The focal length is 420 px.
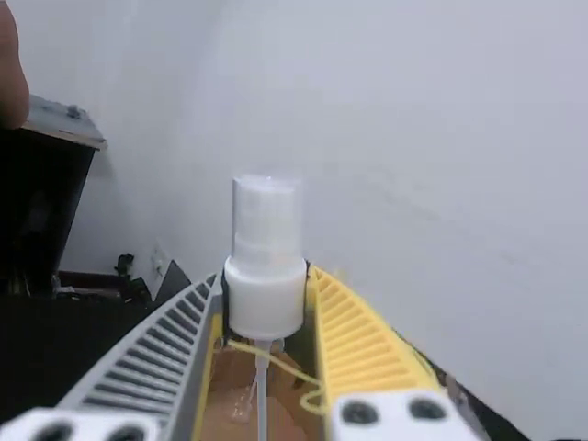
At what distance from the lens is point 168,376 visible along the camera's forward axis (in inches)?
3.41

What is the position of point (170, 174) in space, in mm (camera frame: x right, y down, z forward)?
(-404, -151, 1497)

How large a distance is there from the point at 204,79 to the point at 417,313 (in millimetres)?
1013

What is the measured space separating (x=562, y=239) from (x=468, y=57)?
36.7 cm

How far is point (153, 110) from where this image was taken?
1635 mm

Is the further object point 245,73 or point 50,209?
point 50,209

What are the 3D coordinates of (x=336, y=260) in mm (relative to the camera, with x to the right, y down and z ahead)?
(120, 99, 936)

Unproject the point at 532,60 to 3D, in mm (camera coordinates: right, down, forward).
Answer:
(413, -259, 695)

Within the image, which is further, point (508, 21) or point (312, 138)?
point (312, 138)

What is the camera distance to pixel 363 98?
0.94 meters

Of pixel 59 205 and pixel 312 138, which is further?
pixel 59 205

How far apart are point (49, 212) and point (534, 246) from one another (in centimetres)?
156.4

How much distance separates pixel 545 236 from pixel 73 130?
54.96 inches

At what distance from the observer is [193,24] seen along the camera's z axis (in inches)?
56.99

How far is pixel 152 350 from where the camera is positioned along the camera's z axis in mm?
94

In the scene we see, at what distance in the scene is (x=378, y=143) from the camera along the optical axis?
895 mm

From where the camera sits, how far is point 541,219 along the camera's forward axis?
25.84 inches

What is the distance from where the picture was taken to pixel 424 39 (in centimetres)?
84.4

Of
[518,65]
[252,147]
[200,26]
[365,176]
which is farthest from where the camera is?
[200,26]

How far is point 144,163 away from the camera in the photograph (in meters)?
1.62

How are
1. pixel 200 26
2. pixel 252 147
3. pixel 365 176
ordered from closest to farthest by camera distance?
pixel 365 176
pixel 252 147
pixel 200 26

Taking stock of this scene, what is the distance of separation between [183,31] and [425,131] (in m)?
1.04

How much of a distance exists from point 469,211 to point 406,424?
73.5cm
